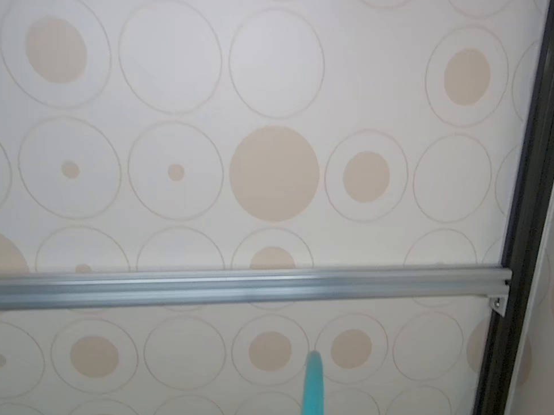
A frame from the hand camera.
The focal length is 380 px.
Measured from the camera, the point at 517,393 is 48.8 cm away.
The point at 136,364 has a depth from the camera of 49.7 cm.
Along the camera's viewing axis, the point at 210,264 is 46.9 cm out.
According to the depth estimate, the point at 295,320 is 49.6 cm from the camera.
